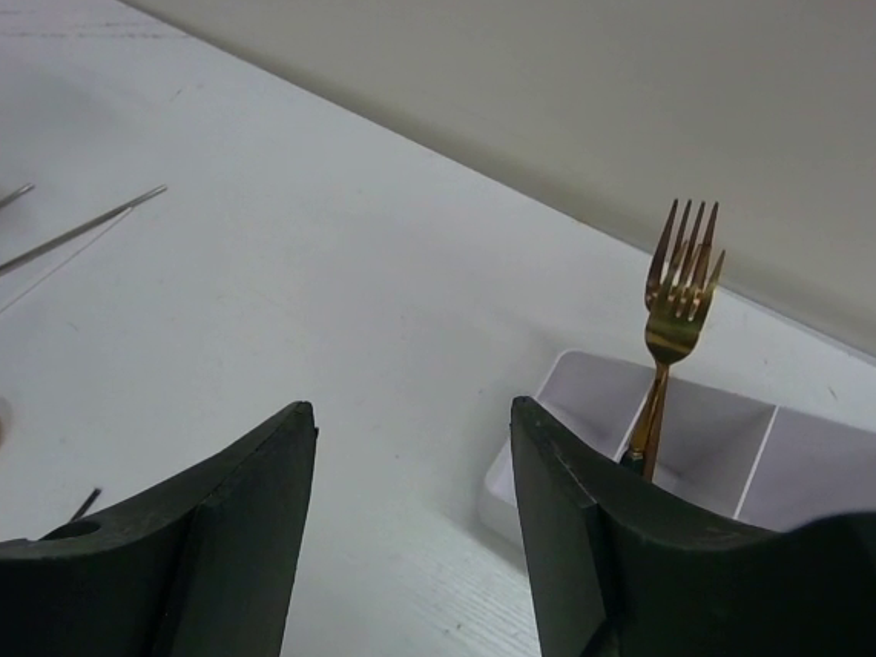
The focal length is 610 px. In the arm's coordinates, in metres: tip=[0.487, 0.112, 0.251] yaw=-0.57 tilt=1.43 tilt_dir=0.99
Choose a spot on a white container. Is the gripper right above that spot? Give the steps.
White container: pixel (723, 461)
Where the gripper would land: (409, 579)
Gap right in the image ≈ 0.153 m
Gap up in the image ≈ 0.041 m
Image right, in the arm's axes = (cos(yaw), sin(yaw)) = (cos(-0.57), sin(-0.57)) = (0.842, -0.540)
Image up, in the arm's axes = (-sin(yaw), cos(yaw)) = (0.540, 0.842)
Move = gap right × image right + gap up × image up = 0.153 × (0.842, -0.540) + 0.041 × (0.540, 0.842) = (0.151, -0.048) m
Target = tip + move = (0.487, 0.112) + (0.151, -0.048) = (0.638, 0.064) m
Distance to move = √(0.151² + (-0.048)²) = 0.158 m
Lined up (within 0.02 m)? 0.158 ≥ 0.02, so no
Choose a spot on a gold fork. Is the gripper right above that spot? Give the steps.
Gold fork: pixel (678, 300)
Where the gripper would land: (409, 579)
Gap right in the image ≈ 0.121 m
Gap up in the image ≈ 0.097 m
Image right, in the arm's axes = (cos(yaw), sin(yaw)) = (cos(-0.57), sin(-0.57)) = (0.842, -0.540)
Image up, in the arm's axes = (-sin(yaw), cos(yaw)) = (0.540, 0.842)
Move = gap right × image right + gap up × image up = 0.121 × (0.842, -0.540) + 0.097 × (0.540, 0.842) = (0.154, 0.016) m
Target = tip + move = (0.487, 0.112) + (0.154, 0.016) = (0.641, 0.128) m
Distance to move = √(0.154² + 0.016²) = 0.155 m
Lined up (within 0.02 m)? 0.155 ≥ 0.02, so no
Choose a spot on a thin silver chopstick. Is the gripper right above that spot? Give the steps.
Thin silver chopstick: pixel (79, 231)
Where the gripper would land: (409, 579)
Gap right in the image ≈ -0.251 m
Gap up in the image ≈ 0.243 m
Image right, in the arm's axes = (cos(yaw), sin(yaw)) = (cos(-0.57), sin(-0.57)) = (0.842, -0.540)
Image up, in the arm's axes = (-sin(yaw), cos(yaw)) = (0.540, 0.842)
Move = gap right × image right + gap up × image up = -0.251 × (0.842, -0.540) + 0.243 × (0.540, 0.842) = (-0.080, 0.340) m
Target = tip + move = (0.487, 0.112) + (-0.080, 0.340) = (0.407, 0.452) m
Distance to move = √((-0.080)² + 0.340²) = 0.349 m
Lined up (within 0.02 m)? 0.349 ≥ 0.02, so no
